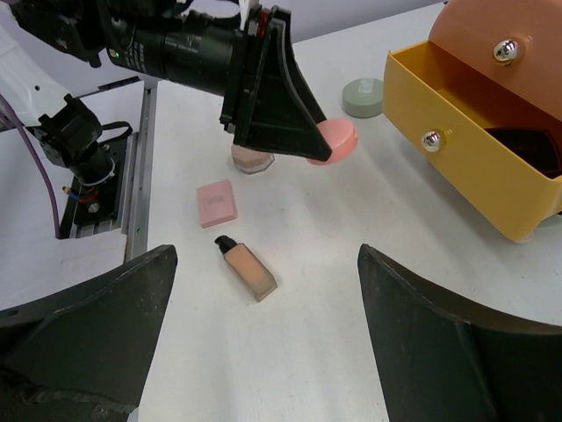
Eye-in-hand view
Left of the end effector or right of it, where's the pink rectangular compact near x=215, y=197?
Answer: Left.
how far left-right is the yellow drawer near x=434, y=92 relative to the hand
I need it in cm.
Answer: 14.9cm to the right.
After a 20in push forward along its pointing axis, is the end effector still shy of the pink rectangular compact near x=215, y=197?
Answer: Nope.
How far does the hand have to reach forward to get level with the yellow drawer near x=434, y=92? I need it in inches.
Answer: 8.4in.
